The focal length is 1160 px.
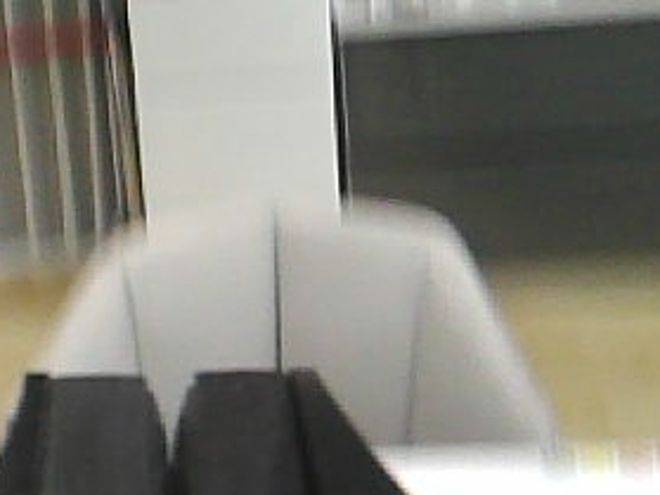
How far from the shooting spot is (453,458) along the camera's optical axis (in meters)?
1.060

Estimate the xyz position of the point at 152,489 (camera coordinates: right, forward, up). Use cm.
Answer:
(-1.5, 9.7, -2.0)

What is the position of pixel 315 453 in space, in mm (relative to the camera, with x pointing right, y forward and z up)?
(-1, 100, -17)

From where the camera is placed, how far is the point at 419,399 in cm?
108.7

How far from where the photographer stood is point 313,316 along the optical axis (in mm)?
1130

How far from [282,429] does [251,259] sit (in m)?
1.044

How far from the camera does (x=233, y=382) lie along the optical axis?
11.3 cm

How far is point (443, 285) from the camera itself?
1091mm

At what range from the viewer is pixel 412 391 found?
1092 millimetres

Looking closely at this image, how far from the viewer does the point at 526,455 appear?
101.7cm

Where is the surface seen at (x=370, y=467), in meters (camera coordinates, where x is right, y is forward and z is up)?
(0.003, 0.099, -0.018)

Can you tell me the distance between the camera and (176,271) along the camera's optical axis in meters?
1.132

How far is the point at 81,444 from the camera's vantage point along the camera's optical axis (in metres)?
0.101
